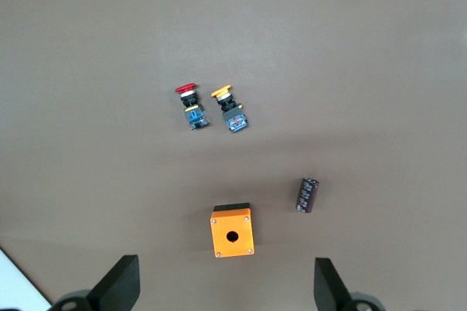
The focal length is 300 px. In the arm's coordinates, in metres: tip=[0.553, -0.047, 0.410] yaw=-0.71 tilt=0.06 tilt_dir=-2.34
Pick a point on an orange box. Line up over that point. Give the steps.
Orange box: at (233, 233)
Where the gripper would land: (242, 150)
Error right in the image ~ -0.017 m
Error up in the image ~ -0.147 m
Image right, in the arm's axes = (cos(yaw), sin(yaw)) = (cos(-0.71), sin(-0.71)) = (0.758, -0.652)
Image up, in the arm's axes = (-sin(yaw), cos(yaw)) = (0.652, 0.758)
Move = error right * image right + error up * image up = -0.017 * (0.758, -0.652) + (-0.147) * (0.652, 0.758) = (-0.109, -0.100) m
New position = tip + move = (0.553, -0.047) + (-0.109, -0.100) = (0.444, -0.147) m
Length of the move = sqrt((-0.109)**2 + (-0.100)**2) = 0.148 m
Lined up to begin with (within 0.02 m)? 0.148 >= 0.02, so no
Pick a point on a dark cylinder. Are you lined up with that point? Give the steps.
Dark cylinder: at (308, 193)
Where the gripper would land: (242, 150)
Error right in the image ~ 0.125 m
Error up in the image ~ -0.079 m
Image right, in the arm's axes = (cos(yaw), sin(yaw)) = (cos(-0.71), sin(-0.71)) = (0.758, -0.652)
Image up, in the arm's axes = (-sin(yaw), cos(yaw)) = (0.652, 0.758)
Move = error right * image right + error up * image up = 0.125 * (0.758, -0.652) + (-0.079) * (0.652, 0.758) = (0.043, -0.141) m
New position = tip + move = (0.553, -0.047) + (0.043, -0.141) = (0.596, -0.188) m
Length of the move = sqrt(0.043**2 + (-0.141)**2) = 0.147 m
Lined up (within 0.02 m)? 0.147 >= 0.02, so no
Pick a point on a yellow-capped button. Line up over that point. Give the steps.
Yellow-capped button: at (228, 108)
Where the gripper would land: (242, 150)
Error right in the image ~ -0.023 m
Error up in the image ~ 0.079 m
Image right, in the arm's axes = (cos(yaw), sin(yaw)) = (cos(-0.71), sin(-0.71)) = (0.758, -0.652)
Image up, in the arm's axes = (-sin(yaw), cos(yaw)) = (0.652, 0.758)
Move = error right * image right + error up * image up = -0.023 * (0.758, -0.652) + 0.079 * (0.652, 0.758) = (0.034, 0.075) m
New position = tip + move = (0.553, -0.047) + (0.034, 0.075) = (0.587, 0.028) m
Length of the move = sqrt(0.034**2 + 0.075**2) = 0.082 m
Lined up to begin with (within 0.02 m)? 0.082 >= 0.02, so no
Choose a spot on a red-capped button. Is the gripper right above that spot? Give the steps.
Red-capped button: at (191, 104)
Where the gripper would land: (242, 150)
Error right in the image ~ -0.088 m
Error up in the image ~ 0.087 m
Image right, in the arm's axes = (cos(yaw), sin(yaw)) = (cos(-0.71), sin(-0.71)) = (0.758, -0.652)
Image up, in the arm's axes = (-sin(yaw), cos(yaw)) = (0.652, 0.758)
Move = error right * image right + error up * image up = -0.088 * (0.758, -0.652) + 0.087 * (0.652, 0.758) = (-0.010, 0.123) m
New position = tip + move = (0.553, -0.047) + (-0.010, 0.123) = (0.543, 0.076) m
Length of the move = sqrt((-0.010)**2 + 0.123**2) = 0.123 m
Lined up (within 0.02 m)? 0.123 >= 0.02, so no
